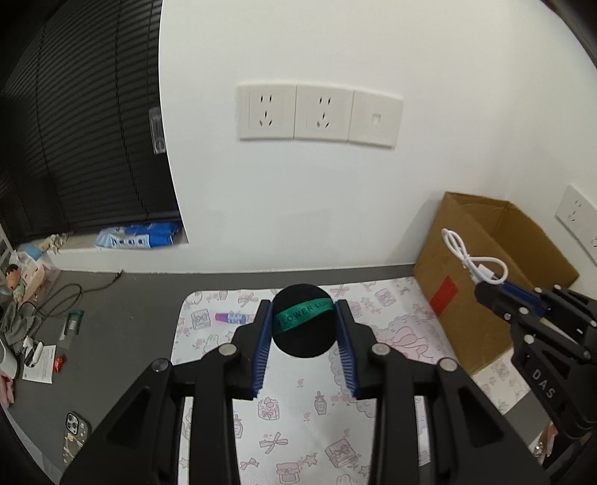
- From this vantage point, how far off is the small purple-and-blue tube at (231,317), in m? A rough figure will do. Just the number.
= 0.41
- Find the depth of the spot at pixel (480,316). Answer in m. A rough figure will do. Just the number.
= 0.29
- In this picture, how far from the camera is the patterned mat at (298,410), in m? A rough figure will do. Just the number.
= 0.28
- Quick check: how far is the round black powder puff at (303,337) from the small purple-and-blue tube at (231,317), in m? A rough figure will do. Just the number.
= 0.34
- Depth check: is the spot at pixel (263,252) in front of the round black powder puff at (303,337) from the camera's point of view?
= Nope.
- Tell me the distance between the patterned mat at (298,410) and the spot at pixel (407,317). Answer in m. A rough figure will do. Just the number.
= 0.28
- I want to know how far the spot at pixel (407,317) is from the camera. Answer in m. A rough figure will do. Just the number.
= 0.42
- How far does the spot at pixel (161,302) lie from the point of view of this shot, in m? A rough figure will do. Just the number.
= 0.42
